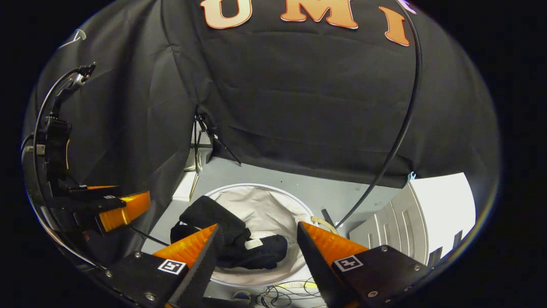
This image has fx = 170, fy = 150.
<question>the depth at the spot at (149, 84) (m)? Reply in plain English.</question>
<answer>The estimated depth of the spot at (149, 84) from the camera is 0.640 m.</answer>
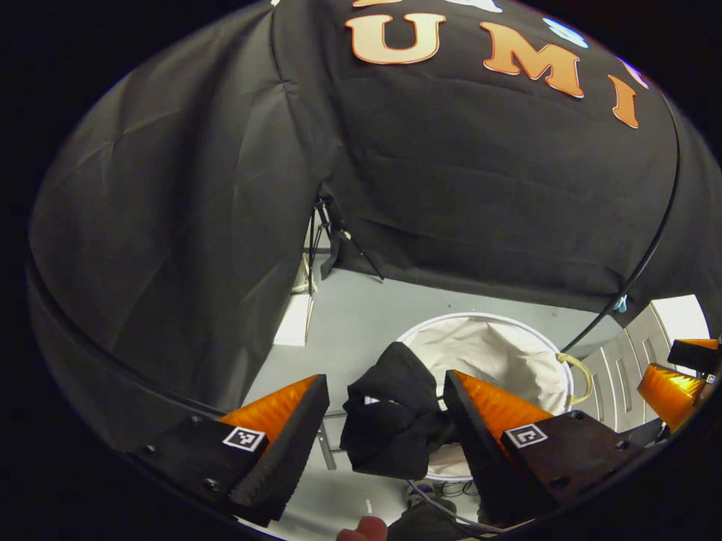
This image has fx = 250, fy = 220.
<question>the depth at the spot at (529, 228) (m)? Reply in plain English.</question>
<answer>The estimated depth of the spot at (529, 228) from the camera is 0.642 m.</answer>
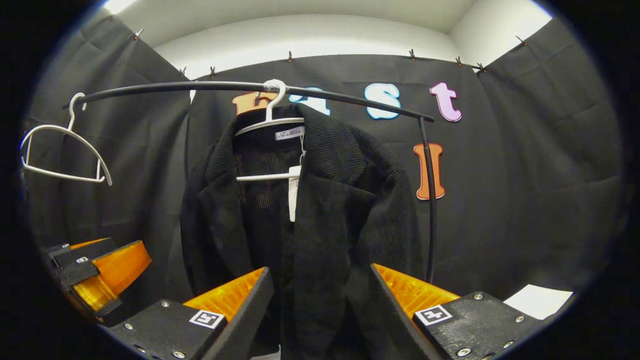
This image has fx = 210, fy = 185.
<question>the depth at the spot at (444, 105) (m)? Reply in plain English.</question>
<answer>The estimated depth of the spot at (444, 105) from the camera is 0.921 m.</answer>
